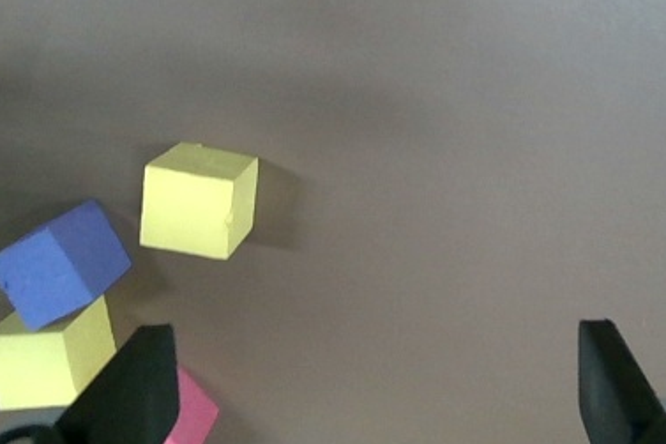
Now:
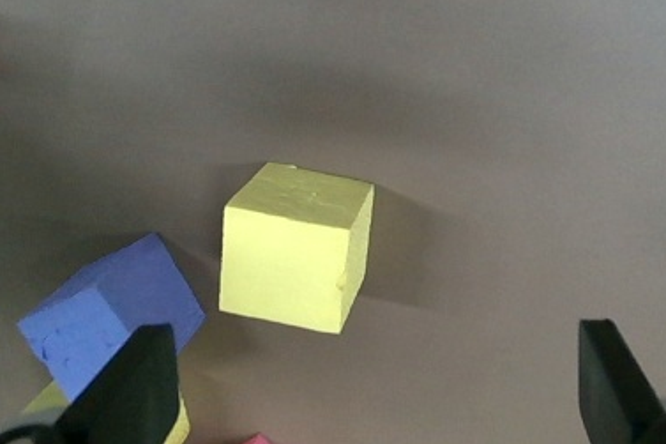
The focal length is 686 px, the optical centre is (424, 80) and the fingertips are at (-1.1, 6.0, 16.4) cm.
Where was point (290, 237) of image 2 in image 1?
[191, 189]
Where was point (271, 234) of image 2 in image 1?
[177, 186]
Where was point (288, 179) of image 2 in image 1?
[194, 152]
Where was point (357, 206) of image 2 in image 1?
[242, 168]
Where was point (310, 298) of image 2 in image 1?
[205, 233]
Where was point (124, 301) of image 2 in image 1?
[70, 244]
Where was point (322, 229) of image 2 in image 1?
[214, 181]
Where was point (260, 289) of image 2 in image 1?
[169, 227]
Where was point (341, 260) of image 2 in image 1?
[228, 204]
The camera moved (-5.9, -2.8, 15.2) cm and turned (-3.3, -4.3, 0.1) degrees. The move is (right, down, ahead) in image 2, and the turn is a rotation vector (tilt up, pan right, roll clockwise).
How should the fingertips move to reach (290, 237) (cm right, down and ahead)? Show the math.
Match in image 1: (191, 189)
Lens distortion: small
With the camera's turn undone = (191, 189) rotated by (3.3, 4.3, -0.1) degrees = (249, 147)
Disparity in y = 147 - 237 = -90 px
Pixels from centre = 147 - 80 = 67 px
Depth = (focal length × move down - pixels from centre × move ahead) / disparity = (686 × (-2.8) - 67 × 15.2) / (-90) = (-1920.8 - 1018.4) / (-90) = -2939.2 / (-90) = 32.7 cm
Right of the camera = (x - centre x) × depth / focal length = (290 - 424) × 32.7 / 686 = -6.4 cm
Down from the camera = (y - centre y) × depth / focal length = (237 - 80) × 32.7 / 686 = 7.5 cm
From the fingertips = (right, down, depth) - fingertips = (-6.4, 7.5, 32.7) - (-1.1, 6.0, 16.4) = (-5.3, 1.5, 16.3) cm
Would the fingertips close on that exact spot? no
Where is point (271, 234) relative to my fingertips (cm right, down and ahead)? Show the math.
Match in image 1: (177, 186)
Lens distortion: small
With the camera's turn undone = (177, 186) rotated by (3.3, 4.3, -0.1) degrees = (235, 144)
Disparity in y = 144 - 234 = -90 px
Pixels from centre = 144 - 80 = 64 px
Depth = (focal length × move down - pixels from centre × move ahead) / disparity = (686 × (-2.8) - 64 × 15.2) / (-90) = (-1920.8 - 972.8) / (-90) = -2893.6 / (-90) = 32.2 cm
Right of the camera = (x - centre x) × depth / focal length = (271 - 424) × 32.2 / 686 = -7.2 cm
Down from the camera = (y - centre y) × depth / focal length = (234 - 80) × 32.2 / 686 = 7.2 cm
From the fingertips = (right, down, depth) - fingertips = (-7.2, 7.2, 32.2) - (-1.1, 6.0, 16.4) = (-6.1, 1.2, 15.8) cm
Would the fingertips close on that exact spot? no
